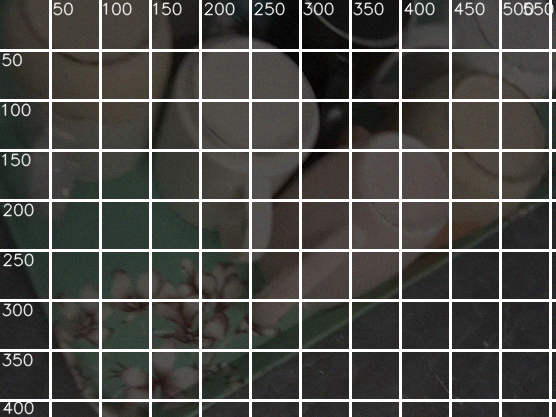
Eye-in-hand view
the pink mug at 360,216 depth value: 9.6 inches.
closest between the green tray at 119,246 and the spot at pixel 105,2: The spot at pixel 105,2.
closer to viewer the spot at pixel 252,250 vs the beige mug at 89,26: The beige mug at 89,26.
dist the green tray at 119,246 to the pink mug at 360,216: 5.7 inches.
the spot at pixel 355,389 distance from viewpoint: 12.6 inches.
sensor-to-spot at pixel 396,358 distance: 13.4 inches.
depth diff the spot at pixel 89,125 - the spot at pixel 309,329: -2.7 inches.
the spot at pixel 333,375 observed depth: 12.4 inches.
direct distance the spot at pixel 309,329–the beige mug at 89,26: 8.2 inches.
